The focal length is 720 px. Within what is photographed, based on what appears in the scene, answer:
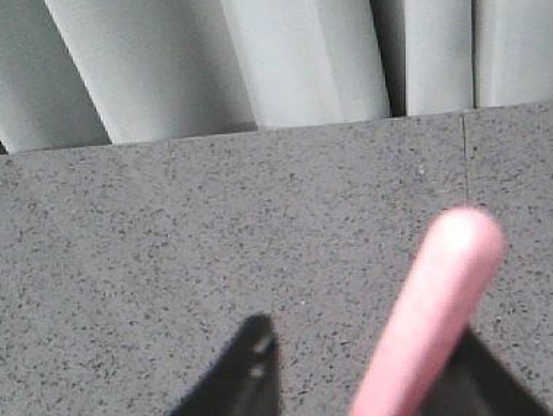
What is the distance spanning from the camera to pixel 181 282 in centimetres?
38.0

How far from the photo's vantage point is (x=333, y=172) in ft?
1.347

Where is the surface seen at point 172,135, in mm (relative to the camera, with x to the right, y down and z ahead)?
(-69, -49, 489)

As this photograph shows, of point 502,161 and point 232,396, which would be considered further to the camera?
point 502,161

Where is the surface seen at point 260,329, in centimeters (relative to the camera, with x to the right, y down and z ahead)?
(-0.2, 1.7, 10.5)

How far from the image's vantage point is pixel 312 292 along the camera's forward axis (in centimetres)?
35.3

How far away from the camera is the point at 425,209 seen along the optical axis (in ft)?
1.221

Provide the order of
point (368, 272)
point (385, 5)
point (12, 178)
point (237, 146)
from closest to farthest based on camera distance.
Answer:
1. point (368, 272)
2. point (385, 5)
3. point (237, 146)
4. point (12, 178)

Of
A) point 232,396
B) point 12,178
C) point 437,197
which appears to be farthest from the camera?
point 12,178

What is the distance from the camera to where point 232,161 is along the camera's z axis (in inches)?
17.35

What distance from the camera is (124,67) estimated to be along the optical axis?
0.450 metres

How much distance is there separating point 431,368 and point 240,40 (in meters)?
0.370

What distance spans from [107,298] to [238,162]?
11.1cm

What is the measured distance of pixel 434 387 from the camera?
9.7 cm

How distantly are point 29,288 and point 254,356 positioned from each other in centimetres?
33.4

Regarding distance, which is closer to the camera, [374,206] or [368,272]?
[368,272]

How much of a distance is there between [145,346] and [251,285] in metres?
0.058

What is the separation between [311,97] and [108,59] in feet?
0.407

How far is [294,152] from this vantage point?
432 mm

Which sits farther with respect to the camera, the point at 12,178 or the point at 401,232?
the point at 12,178

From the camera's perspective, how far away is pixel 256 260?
0.377 metres

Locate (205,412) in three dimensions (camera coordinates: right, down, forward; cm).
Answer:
(-0.8, 2.3, 8.4)

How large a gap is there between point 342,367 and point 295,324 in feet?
0.111
